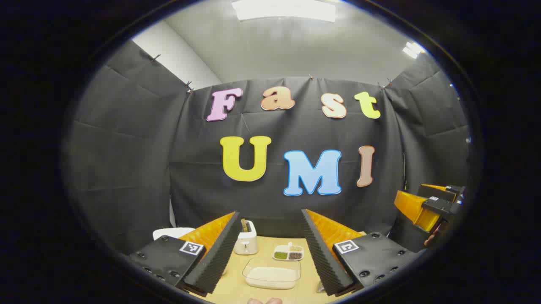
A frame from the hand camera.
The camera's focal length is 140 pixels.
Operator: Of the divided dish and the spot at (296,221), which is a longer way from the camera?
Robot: The spot at (296,221)
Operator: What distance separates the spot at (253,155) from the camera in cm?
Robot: 89.9cm
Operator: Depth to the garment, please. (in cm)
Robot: I'd need a view that shows the garment, and this one doesn't.
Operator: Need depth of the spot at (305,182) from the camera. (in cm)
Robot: 82.3cm
